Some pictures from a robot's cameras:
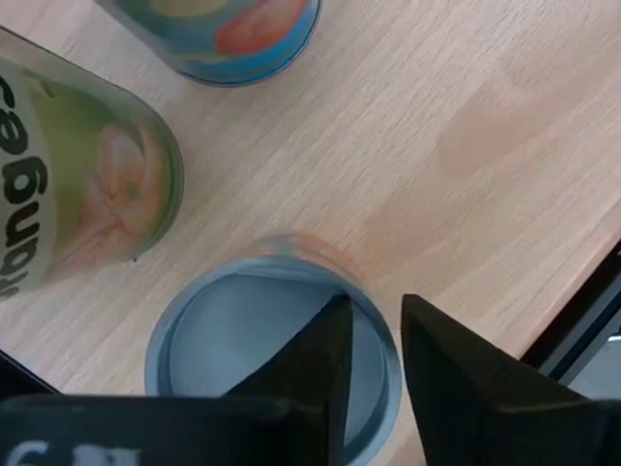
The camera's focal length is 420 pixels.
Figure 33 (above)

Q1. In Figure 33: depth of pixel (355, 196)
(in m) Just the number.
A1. 0.162

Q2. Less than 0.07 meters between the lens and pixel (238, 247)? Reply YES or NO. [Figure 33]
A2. NO

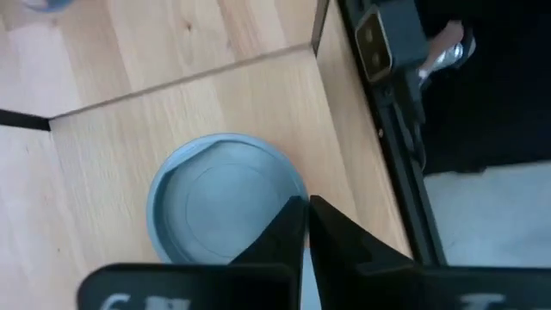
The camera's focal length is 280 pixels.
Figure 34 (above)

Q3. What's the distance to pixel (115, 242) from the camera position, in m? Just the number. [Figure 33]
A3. 0.123

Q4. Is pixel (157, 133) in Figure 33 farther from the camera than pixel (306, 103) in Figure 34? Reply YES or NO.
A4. NO

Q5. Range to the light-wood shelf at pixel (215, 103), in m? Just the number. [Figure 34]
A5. 0.193

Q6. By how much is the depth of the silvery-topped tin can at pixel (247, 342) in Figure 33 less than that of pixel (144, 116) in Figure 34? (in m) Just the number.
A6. 0.064

